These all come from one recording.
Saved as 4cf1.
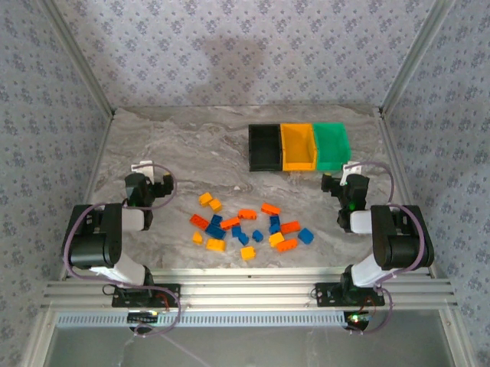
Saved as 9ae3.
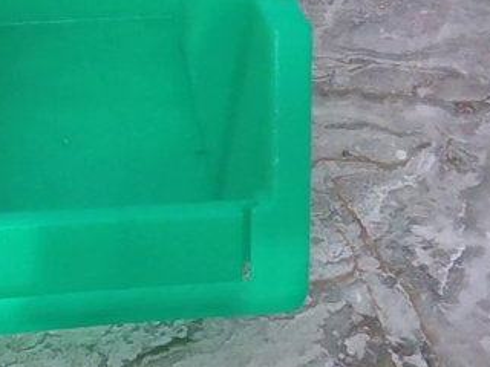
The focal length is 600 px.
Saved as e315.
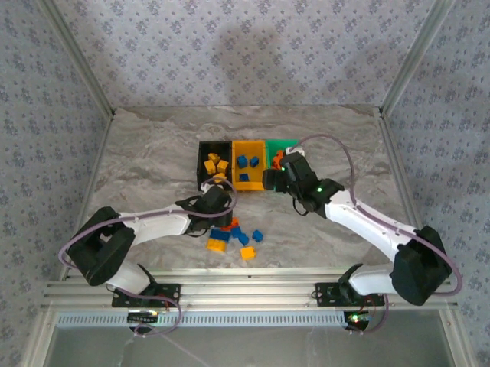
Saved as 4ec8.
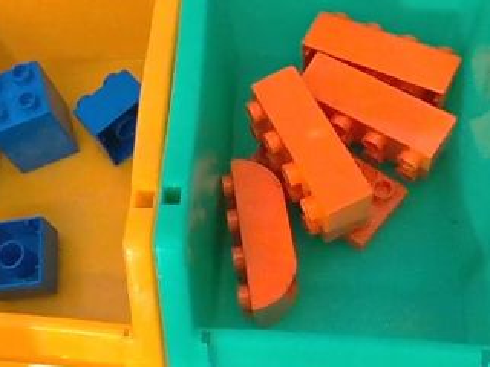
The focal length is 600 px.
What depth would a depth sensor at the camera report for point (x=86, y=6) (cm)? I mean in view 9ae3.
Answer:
~25.8 cm
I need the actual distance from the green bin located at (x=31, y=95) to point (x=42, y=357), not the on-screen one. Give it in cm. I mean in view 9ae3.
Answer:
~11.0 cm
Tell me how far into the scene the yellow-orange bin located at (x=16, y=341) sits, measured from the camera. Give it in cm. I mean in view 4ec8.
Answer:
~21.8 cm
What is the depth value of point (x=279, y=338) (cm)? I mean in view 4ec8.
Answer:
~20.1 cm
